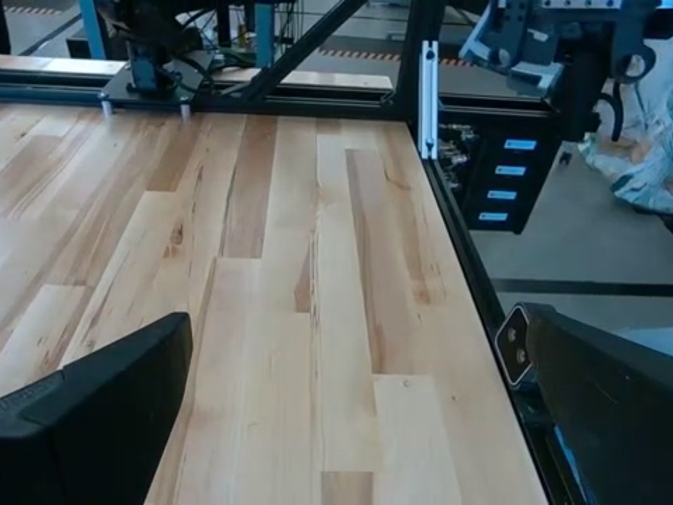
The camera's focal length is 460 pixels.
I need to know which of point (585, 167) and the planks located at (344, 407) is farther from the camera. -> point (585, 167)
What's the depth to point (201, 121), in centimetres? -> around 61.5 centimeters
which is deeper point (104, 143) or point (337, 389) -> point (104, 143)
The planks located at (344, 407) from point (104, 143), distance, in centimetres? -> around 44.9 centimeters
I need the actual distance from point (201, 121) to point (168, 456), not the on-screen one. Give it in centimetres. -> around 46.8 centimeters
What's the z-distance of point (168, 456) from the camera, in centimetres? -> around 26.9 centimeters
